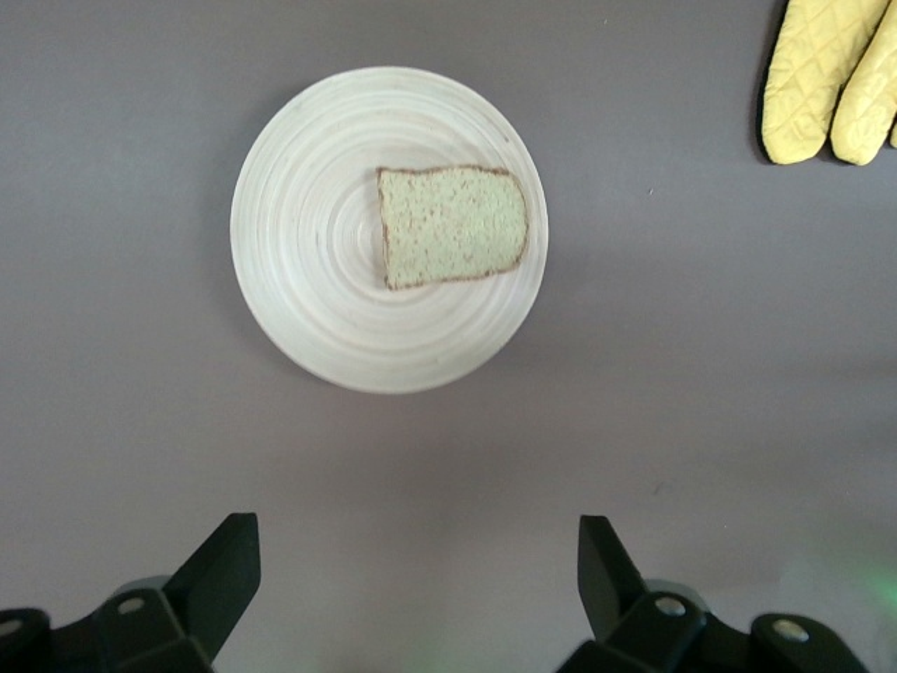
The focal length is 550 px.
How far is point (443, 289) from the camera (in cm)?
55.9
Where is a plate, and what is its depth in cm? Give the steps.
Location: (306, 230)
Endpoints: (388, 68), (388, 393)
Size in pixels = 393 − 68 = 325 px
True size ≈ 30.6 cm
Depth = focal length × true size ÷ size in pixels = 550 × 30.6 ÷ 325 = 51.8 cm
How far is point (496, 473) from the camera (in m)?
0.643
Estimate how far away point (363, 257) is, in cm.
54.1
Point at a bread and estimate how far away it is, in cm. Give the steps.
Location: (456, 223)
Endpoints: (382, 229), (526, 216)
Size in pixels = √((526 − 382)² + (229 − 216)²) = 145 px
True size ≈ 14.0 cm
Depth = focal length × true size ÷ size in pixels = 550 × 14.0 ÷ 145 = 53.1 cm
